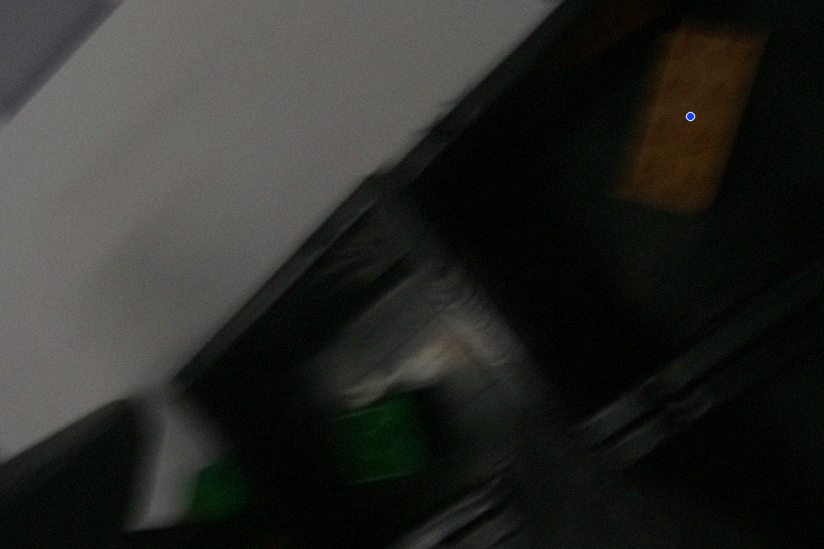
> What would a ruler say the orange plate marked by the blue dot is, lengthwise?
6.4 centimeters
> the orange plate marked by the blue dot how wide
3.2 centimeters
